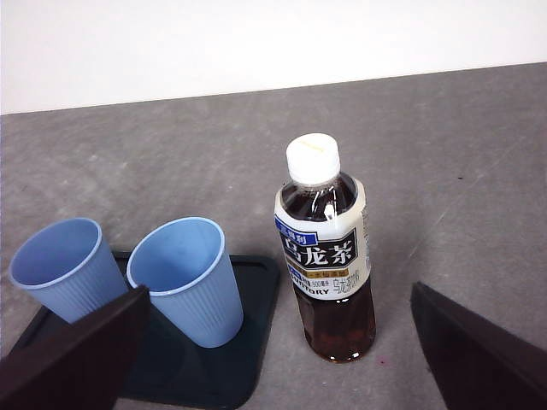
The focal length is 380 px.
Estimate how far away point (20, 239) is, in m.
0.540
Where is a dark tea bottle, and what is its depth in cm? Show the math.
Position in the image: (329, 255)
Edges: (283, 251), (368, 244)
Span in the image = √((368 − 283)² + (251 − 244)²) = 85 px
True span ≈ 5.5 cm
Distance = focal length × true span ÷ span in the image = 380 × 5.5 ÷ 85 = 24.6 cm
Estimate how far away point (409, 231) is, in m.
0.421
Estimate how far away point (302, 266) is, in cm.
24.9
